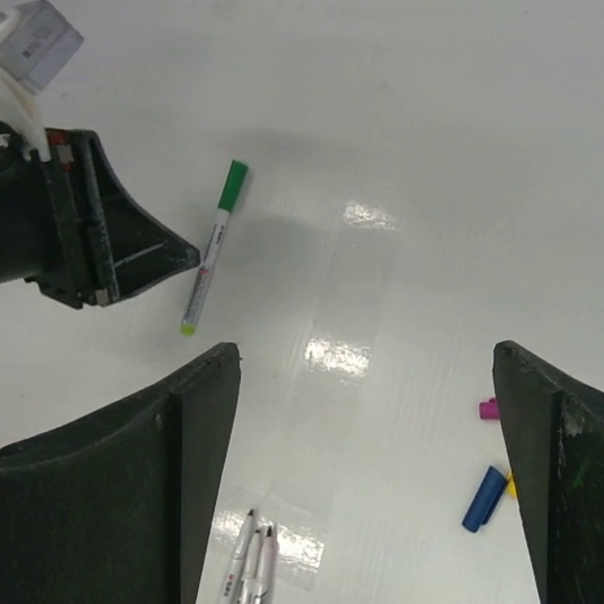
How far is the tiny green plastic cap at <237, 173> from the end effector fingertips in cm? 29.2
Sideways move to line up with the blue cap at <495, 483>, please. I need it in cm. right: 7.9
How far should I advance the hand so its fingertips are level with the blue cap at <495, 483> in cm? 2.7
If I wanted my jaws lined up with the white pen at <237, 561>, how far would I slide sideways in cm? left: 9.0
how far away is the white pen at <237, 561> from the camera in this shot
I need it in cm. 35.2
